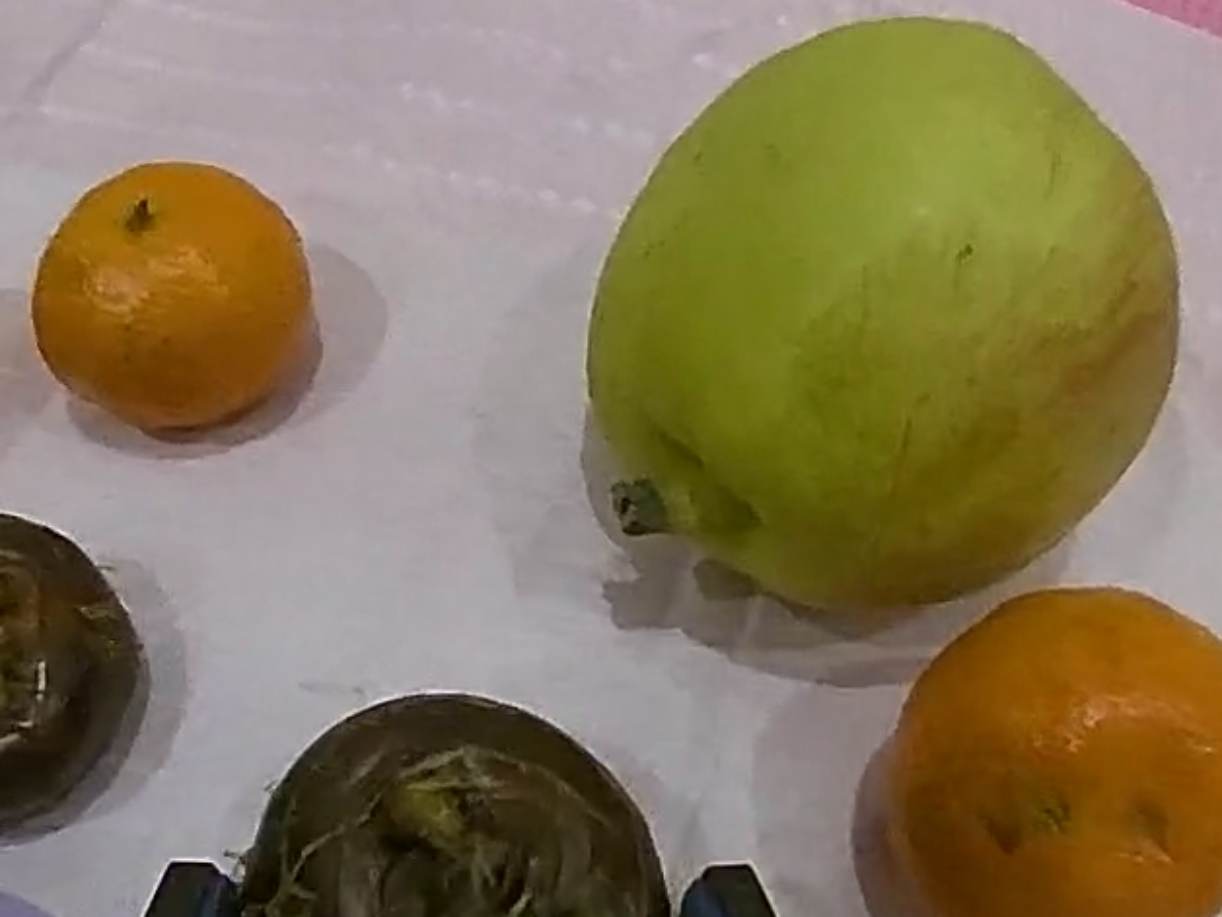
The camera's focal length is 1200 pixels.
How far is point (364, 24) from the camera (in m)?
0.21
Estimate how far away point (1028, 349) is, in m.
0.10
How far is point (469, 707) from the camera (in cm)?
11.8
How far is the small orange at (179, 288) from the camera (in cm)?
15.8
